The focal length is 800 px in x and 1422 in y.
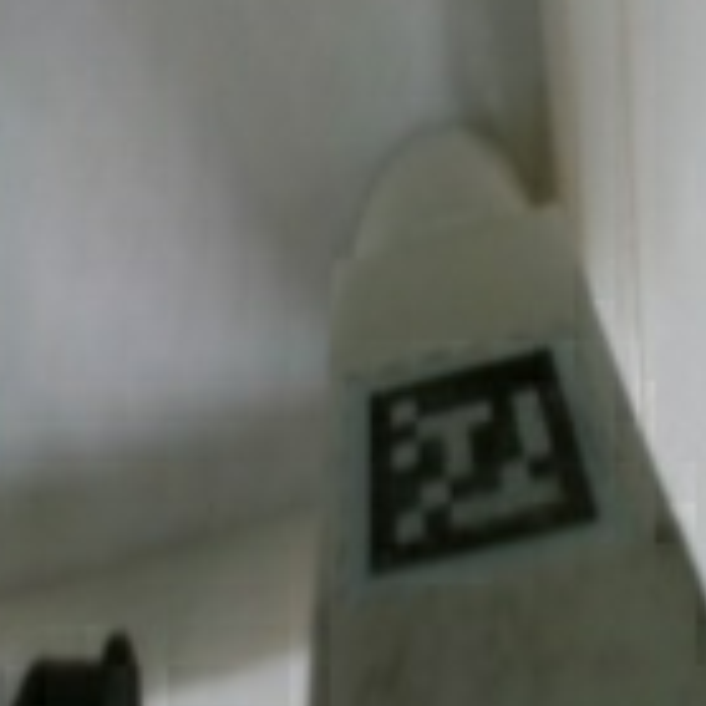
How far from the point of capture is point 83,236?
141mm

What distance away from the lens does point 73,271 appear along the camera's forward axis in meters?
0.143

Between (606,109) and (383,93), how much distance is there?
0.041 meters

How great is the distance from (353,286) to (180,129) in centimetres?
4.3

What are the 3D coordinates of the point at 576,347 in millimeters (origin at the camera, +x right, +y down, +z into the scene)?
(25, 0, 90)

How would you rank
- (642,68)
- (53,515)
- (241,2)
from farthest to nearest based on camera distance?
(53,515) > (241,2) > (642,68)

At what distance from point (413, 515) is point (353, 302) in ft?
0.099

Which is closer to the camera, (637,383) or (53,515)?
(637,383)

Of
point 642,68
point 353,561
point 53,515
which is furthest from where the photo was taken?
point 53,515

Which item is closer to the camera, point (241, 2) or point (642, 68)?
point (642, 68)

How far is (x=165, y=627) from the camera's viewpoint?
0.143 meters

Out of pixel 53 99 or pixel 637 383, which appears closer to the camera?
pixel 637 383

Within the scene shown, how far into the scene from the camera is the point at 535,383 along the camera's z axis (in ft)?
0.286

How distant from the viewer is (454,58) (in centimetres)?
13.2

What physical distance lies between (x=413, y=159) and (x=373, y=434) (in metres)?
0.051

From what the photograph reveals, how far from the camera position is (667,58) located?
10.4 centimetres

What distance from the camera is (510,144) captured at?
0.444 feet

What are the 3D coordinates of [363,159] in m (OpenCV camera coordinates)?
(0.002, -0.019, 0.136)

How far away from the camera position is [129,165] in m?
0.138

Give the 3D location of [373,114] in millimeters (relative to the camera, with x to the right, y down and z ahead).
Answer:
(3, -23, 135)

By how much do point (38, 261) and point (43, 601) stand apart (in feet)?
0.123

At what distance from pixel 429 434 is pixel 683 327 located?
0.048m

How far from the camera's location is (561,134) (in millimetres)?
121
